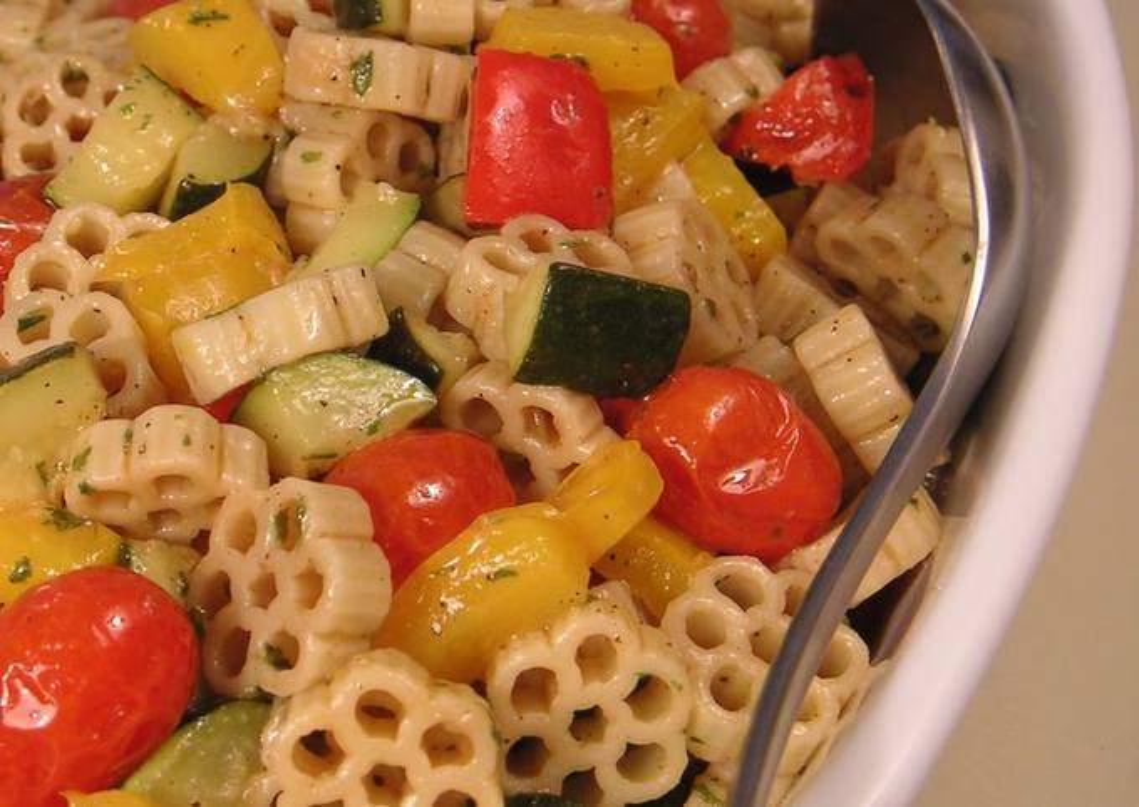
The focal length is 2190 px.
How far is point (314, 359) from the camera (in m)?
0.249
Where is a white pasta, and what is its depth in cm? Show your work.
Location: (288, 586)
Edges: (231, 695), (339, 488)
Size in pixels = √((339 − 231)² + (695 − 488)²) = 233 px
Actual size ≈ 2.4 cm
Distance = focal length × actual size / size in pixels = 2190 × 2.4 / 233 = 22.6 cm
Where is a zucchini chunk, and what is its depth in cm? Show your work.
Location: (329, 409)
Edges: (231, 421), (427, 387)
Size in pixels = √((427 − 231)² + (421 − 387)²) = 199 px
Actual size ≈ 2.3 cm
Distance = focal length × actual size / size in pixels = 2190 × 2.3 / 199 = 25.3 cm
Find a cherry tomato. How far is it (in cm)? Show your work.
Location: (737, 462)
Edges: (657, 389), (818, 534)
Size in pixels = √((818 − 657)² + (534 − 389)²) = 217 px
Actual size ≈ 2.5 cm
Distance = focal length × actual size / size in pixels = 2190 × 2.5 / 217 = 25.2 cm
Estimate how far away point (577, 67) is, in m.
0.269
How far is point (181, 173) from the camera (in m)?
0.276
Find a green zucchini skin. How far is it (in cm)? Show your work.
Location: (595, 330)
Edges: (506, 325), (685, 335)
Size in pixels = √((685 − 506)² + (335 − 325)²) = 179 px
Actual size ≈ 2.0 cm
Distance = focal length × actual size / size in pixels = 2190 × 2.0 / 179 = 24.5 cm
